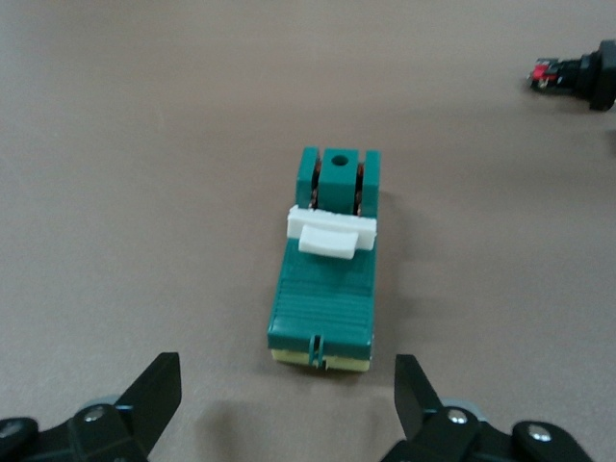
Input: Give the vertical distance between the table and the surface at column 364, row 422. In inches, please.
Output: 0.0
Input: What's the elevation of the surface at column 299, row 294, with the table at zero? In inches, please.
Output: 1.2
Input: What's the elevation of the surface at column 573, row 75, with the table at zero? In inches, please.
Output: 0.6
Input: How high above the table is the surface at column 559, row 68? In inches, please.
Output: 0.7
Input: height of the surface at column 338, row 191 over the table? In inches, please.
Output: 1.7
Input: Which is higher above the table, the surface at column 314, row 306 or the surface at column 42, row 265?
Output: surface at column 314, row 306
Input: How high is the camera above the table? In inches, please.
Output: 6.7
